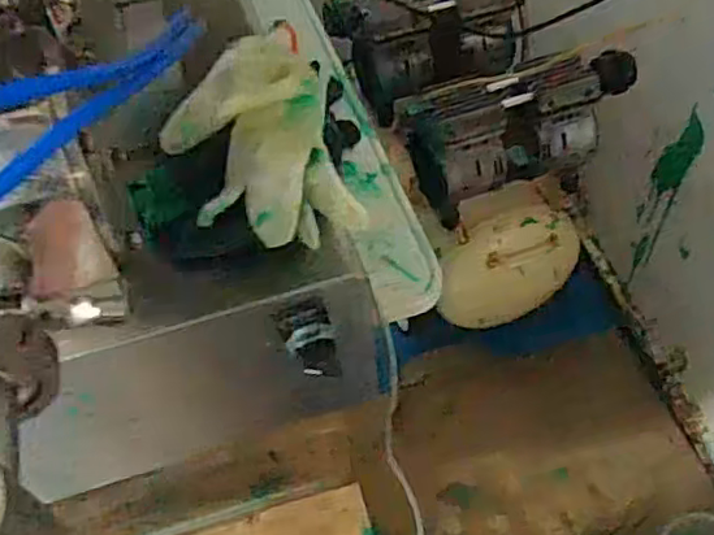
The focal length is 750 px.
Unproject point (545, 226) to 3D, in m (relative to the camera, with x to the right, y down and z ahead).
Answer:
(0.300, -0.065, 1.196)

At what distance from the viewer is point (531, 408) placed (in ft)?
4.17

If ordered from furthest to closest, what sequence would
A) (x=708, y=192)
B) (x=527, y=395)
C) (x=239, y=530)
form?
(x=527, y=395)
(x=708, y=192)
(x=239, y=530)

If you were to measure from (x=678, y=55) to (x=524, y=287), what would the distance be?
0.42 m

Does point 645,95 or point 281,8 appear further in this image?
point 645,95

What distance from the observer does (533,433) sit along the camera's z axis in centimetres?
125.4

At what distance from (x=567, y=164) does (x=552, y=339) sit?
0.33 metres

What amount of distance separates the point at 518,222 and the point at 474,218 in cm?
6.9

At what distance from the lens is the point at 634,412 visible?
4.209ft

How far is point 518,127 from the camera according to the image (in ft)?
3.59

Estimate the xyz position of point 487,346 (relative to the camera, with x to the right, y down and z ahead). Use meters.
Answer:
(0.223, 0.135, 1.288)

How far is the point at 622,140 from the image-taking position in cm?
124.8

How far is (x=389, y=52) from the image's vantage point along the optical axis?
47.70 inches

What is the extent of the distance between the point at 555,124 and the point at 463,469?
56.1 cm

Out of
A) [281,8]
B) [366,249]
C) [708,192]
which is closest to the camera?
[366,249]

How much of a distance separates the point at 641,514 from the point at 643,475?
0.06 metres

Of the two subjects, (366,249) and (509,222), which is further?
(509,222)

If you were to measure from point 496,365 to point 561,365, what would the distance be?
117mm

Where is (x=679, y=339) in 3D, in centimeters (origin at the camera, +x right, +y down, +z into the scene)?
(55.6, 12.4, 129.7)

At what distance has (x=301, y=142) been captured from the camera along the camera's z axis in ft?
1.30

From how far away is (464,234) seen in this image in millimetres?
1200

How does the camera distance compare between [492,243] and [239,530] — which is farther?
[492,243]

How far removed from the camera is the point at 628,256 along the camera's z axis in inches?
53.82
